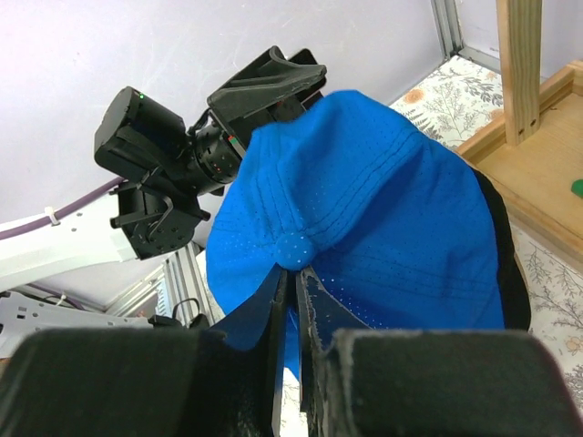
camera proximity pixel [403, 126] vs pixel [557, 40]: pixel [403, 126]
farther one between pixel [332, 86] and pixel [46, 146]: pixel [332, 86]
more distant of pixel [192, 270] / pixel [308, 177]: pixel [192, 270]
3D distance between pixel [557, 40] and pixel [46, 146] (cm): 83.5
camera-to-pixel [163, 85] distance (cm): 60.5
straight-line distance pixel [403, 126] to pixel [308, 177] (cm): 5.7
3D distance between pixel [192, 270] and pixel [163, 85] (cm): 38.8
